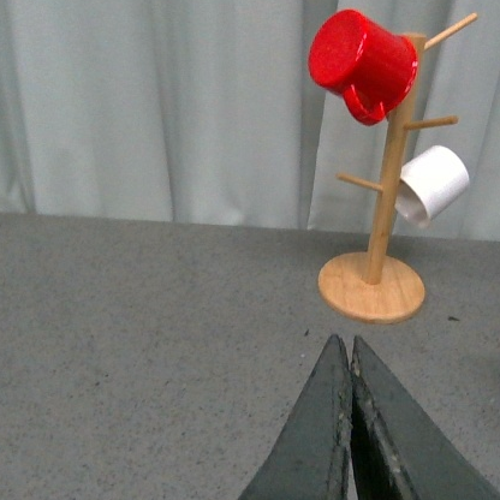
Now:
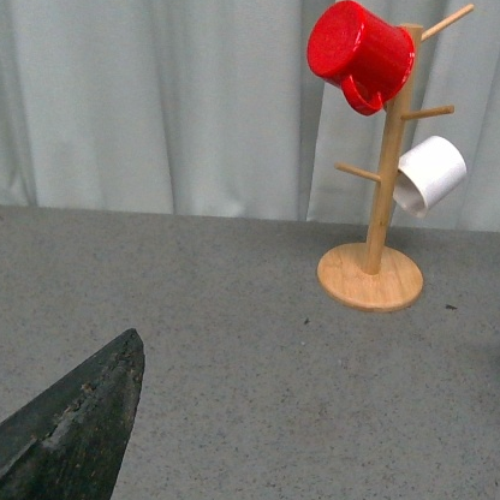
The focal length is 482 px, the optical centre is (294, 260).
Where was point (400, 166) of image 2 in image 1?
[402, 176]
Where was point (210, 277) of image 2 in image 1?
[210, 286]
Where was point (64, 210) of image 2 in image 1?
[62, 218]
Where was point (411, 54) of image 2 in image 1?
[414, 64]
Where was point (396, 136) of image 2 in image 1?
[398, 146]
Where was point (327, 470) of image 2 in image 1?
hidden
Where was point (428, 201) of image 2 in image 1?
[430, 211]
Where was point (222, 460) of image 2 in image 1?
[220, 478]
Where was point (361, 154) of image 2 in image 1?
[362, 163]
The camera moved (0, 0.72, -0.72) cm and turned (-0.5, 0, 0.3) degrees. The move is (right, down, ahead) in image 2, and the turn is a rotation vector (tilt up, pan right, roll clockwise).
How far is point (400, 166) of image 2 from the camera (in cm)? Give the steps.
Match in image 1: (402, 176)
Lens distortion: small
Without the rotation = (402, 176) rotated by (0.5, 0, -0.3) degrees = (402, 171)
Parallax in y = 171 - 166 = 5 px, too small to triangulate
Estimated depth ≈ 51.5 cm
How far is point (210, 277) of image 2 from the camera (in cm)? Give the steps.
Match in image 1: (210, 286)
Lens distortion: small
Without the rotation = (210, 286) rotated by (0.5, 0, -0.3) degrees = (210, 282)
Parallax in y = 282 - 277 = 5 px, too small to triangulate
Estimated depth ≈ 58.1 cm
